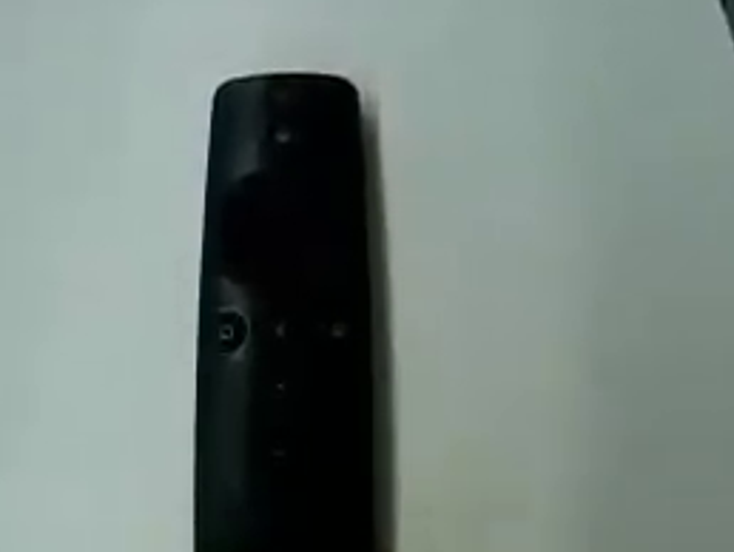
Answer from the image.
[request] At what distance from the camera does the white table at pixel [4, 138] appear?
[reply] 16.7 centimeters
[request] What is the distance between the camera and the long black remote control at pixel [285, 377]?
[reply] 11.7 centimeters
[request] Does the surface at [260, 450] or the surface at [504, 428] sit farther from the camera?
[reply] the surface at [504, 428]
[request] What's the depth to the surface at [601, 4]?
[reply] 16.8 centimeters
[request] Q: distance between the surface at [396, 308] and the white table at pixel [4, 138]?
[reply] 13.7 centimeters
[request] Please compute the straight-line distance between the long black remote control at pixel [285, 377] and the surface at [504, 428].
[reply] 5.3 centimeters
